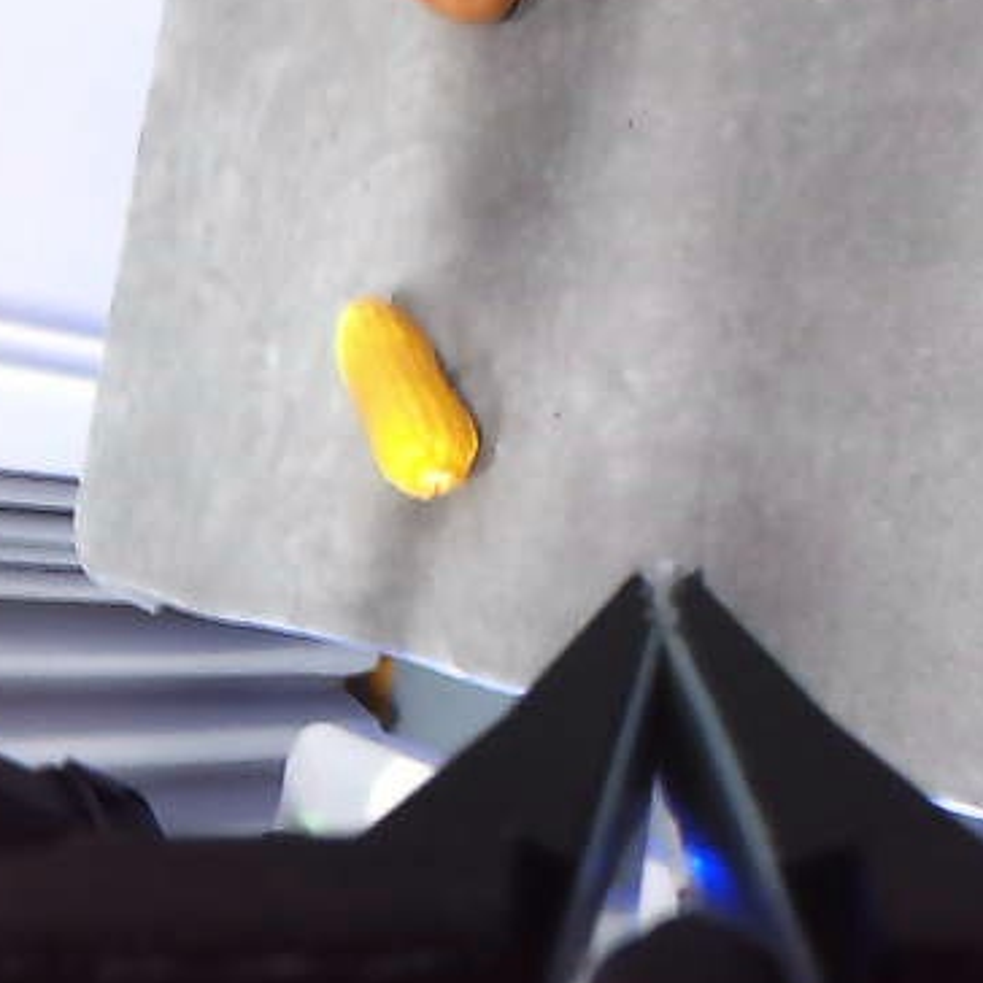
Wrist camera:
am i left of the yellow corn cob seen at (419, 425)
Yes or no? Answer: no
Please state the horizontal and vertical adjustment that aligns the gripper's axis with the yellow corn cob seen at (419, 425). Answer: left 0.116 metres, down 0.158 metres
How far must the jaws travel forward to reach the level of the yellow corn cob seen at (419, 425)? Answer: 0.402 metres
